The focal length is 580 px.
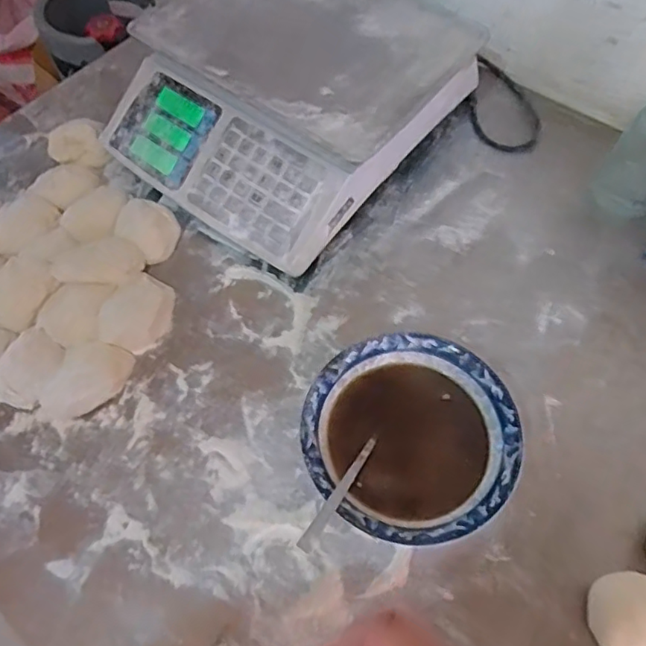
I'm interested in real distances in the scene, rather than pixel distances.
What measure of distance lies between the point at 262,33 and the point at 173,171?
191 mm

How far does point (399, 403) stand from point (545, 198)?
31.4 centimetres

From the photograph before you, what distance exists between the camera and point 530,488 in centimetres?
50.3

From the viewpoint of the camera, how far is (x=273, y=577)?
47.8cm

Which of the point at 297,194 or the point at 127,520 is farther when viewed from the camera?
the point at 297,194

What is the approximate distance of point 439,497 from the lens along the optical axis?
47.3 cm

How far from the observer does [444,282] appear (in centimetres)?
60.9

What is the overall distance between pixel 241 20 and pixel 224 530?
1.844ft

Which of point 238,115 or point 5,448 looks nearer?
point 5,448

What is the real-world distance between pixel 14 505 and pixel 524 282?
0.529m

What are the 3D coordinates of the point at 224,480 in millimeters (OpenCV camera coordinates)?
(-87, 139, 517)

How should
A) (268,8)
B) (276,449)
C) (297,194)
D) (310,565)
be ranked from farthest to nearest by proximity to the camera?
(268,8) → (297,194) → (276,449) → (310,565)

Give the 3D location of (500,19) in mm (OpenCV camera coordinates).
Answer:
(221, -379, 711)

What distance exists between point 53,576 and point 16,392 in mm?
167

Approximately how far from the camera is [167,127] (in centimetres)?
66.3

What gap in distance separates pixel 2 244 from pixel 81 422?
0.242 metres

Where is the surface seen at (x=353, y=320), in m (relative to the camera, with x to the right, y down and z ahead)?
(0.031, -0.003, 0.597)

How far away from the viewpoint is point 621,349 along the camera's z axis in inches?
22.16

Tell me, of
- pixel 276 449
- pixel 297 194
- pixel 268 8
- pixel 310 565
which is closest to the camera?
pixel 310 565

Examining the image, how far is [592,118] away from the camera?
0.698 m

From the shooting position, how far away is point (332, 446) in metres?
0.489

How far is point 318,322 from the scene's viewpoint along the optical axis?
0.595m
